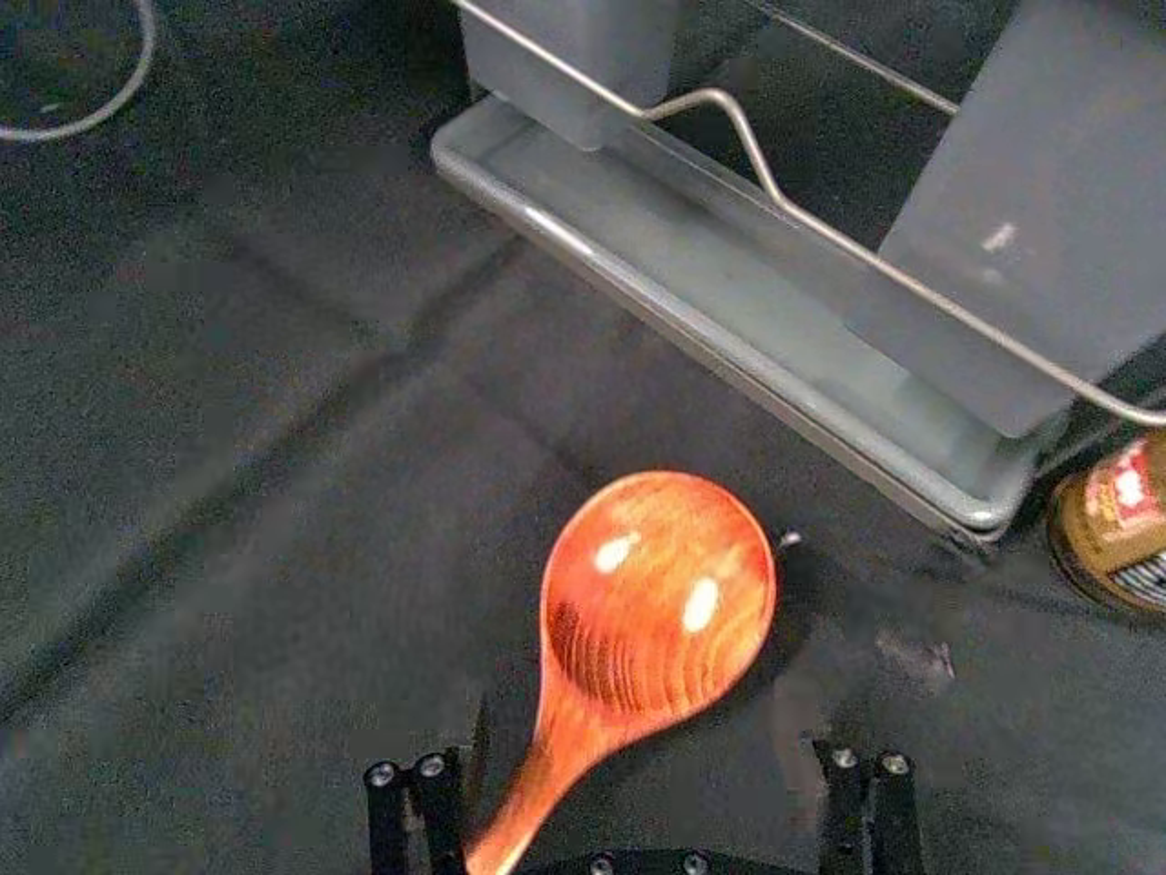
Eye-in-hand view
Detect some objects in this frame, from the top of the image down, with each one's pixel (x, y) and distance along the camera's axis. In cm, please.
- gray plastic container: [625, 46]; 20.4 cm
- gray dish rack: [758, 288]; 25.3 cm
- brown glass jar: [1106, 524]; 19.4 cm
- wooden spoon: [660, 593]; 20.1 cm

